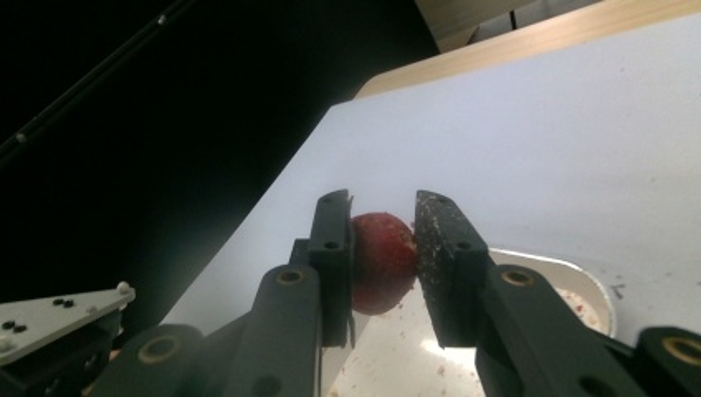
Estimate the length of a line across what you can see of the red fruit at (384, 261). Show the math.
Actual size ≈ 2.8 cm
Opposite edges: (384, 214), (384, 311)
Size in the image = 311 - 214 = 97 px
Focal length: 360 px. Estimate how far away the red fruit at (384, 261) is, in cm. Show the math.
Depth = focal length * actual size / size in the image = 360 * 2.8 / 97 = 10.4 cm
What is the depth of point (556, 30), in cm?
38.0
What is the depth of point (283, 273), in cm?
7.1
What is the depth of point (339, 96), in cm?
131.3
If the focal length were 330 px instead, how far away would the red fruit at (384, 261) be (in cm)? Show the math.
Depth = focal length * actual size / size in the image = 330 * 2.8 / 97 = 9.5 cm
